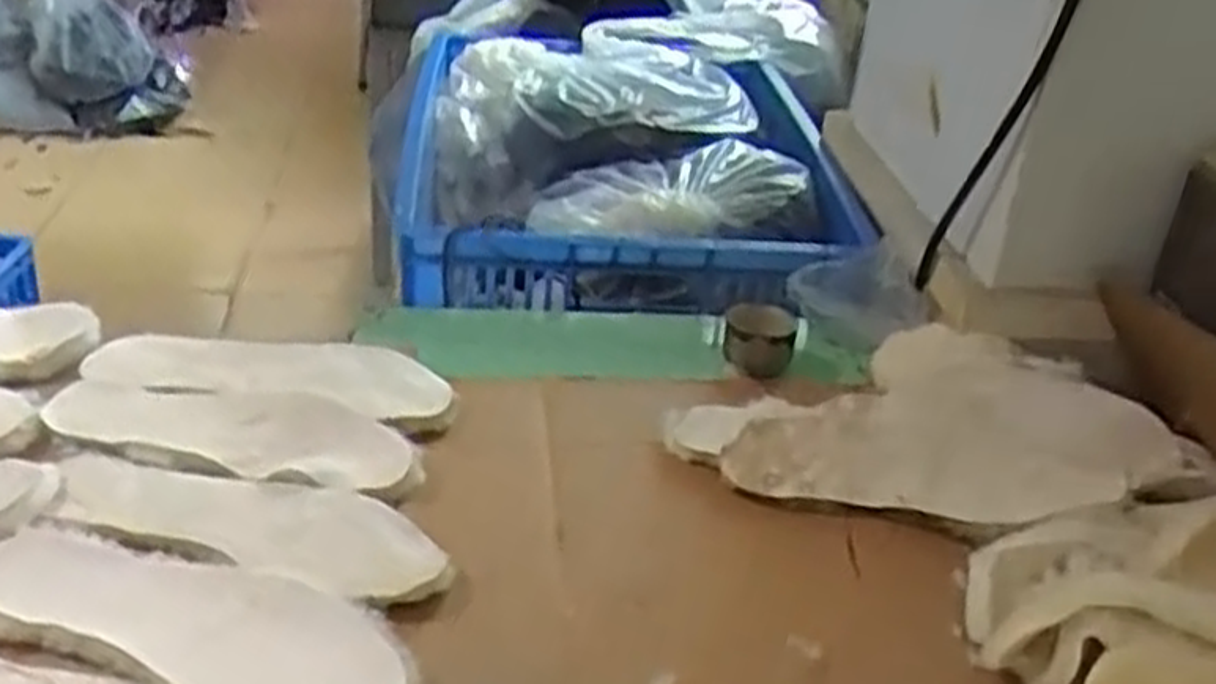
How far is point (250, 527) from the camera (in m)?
0.76
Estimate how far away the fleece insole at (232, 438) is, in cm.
85.4
